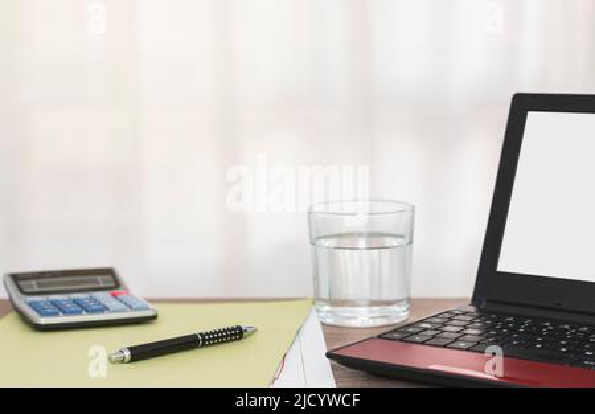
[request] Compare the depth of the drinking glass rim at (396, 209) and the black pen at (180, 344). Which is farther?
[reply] the drinking glass rim
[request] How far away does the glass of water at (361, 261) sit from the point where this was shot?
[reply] 1.20 m
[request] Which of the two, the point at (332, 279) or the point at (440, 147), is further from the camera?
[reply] the point at (440, 147)
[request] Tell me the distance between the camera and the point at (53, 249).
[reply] 1.69 m
